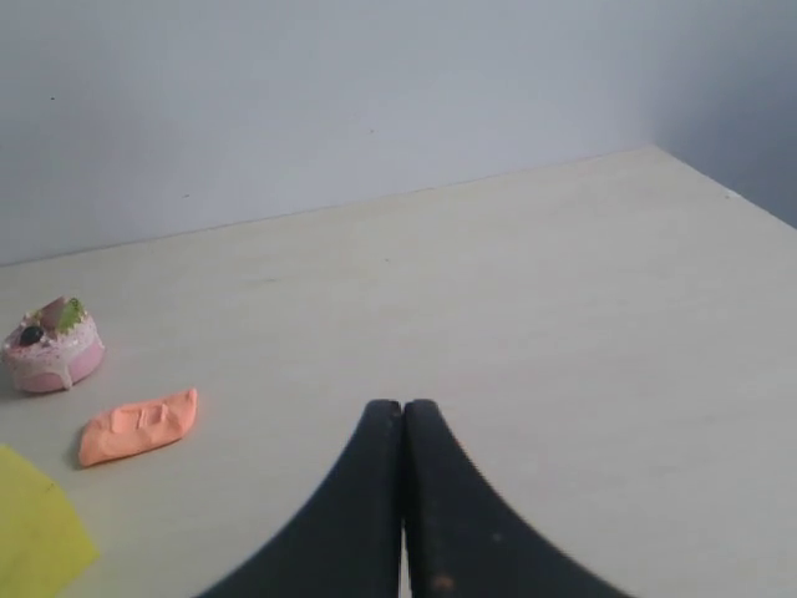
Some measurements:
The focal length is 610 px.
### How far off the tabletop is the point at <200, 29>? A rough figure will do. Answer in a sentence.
It's 21 cm up.

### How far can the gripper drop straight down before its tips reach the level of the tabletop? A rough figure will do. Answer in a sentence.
The tips are 20 cm up.

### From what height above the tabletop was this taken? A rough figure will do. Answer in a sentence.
The camera is at 29 cm.

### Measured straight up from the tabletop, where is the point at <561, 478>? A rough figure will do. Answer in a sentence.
Its height is 0 cm.

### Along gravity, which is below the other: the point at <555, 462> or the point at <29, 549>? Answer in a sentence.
It's the point at <555, 462>.

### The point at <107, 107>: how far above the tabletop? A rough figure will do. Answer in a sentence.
It's 15 cm up.

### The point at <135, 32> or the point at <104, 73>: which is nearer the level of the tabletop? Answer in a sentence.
It's the point at <104, 73>.

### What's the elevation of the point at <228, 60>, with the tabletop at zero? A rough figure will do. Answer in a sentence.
It's 17 cm up.

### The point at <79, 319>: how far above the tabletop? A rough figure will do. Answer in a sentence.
It's 4 cm up.

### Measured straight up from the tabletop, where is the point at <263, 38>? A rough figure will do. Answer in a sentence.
Its height is 19 cm.

